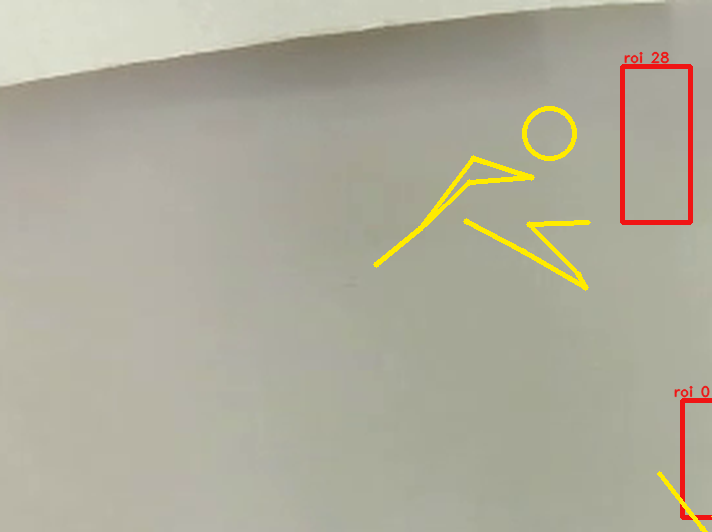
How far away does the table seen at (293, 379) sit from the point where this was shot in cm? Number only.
43.6
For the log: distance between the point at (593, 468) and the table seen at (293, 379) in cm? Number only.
15.7
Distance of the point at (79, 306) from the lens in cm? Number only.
42.2
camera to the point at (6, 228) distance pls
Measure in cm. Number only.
40.7
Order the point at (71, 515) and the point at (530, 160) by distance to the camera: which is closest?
point at (530, 160)
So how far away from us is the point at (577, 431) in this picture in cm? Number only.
44.7
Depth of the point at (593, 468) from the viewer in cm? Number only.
45.6
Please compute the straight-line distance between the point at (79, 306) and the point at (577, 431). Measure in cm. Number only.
24.5
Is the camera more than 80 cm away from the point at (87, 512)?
no
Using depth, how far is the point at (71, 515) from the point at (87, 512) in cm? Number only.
0.9
